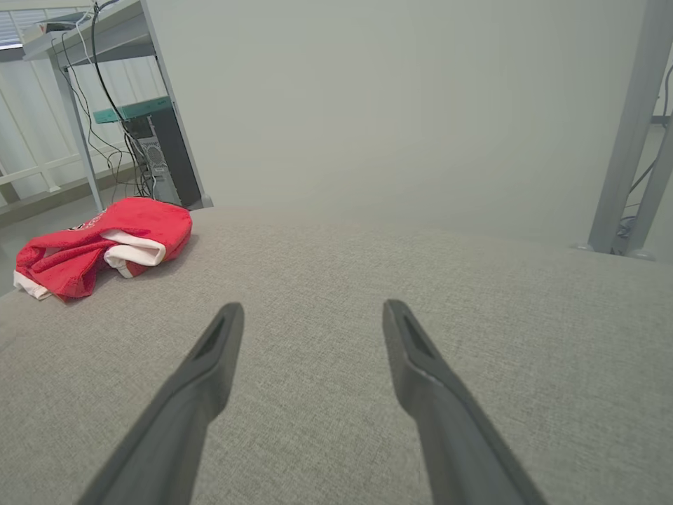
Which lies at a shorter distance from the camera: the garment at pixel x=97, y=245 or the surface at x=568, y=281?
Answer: The surface at x=568, y=281.
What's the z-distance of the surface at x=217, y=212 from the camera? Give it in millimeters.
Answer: 521 millimeters.
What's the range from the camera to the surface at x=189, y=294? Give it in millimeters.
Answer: 300 millimeters.
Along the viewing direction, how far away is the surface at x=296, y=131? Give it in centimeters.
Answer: 77.2 centimeters.
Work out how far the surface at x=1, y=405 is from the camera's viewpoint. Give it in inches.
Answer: 8.5 inches.
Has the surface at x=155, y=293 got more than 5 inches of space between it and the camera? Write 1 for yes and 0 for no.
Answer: 1
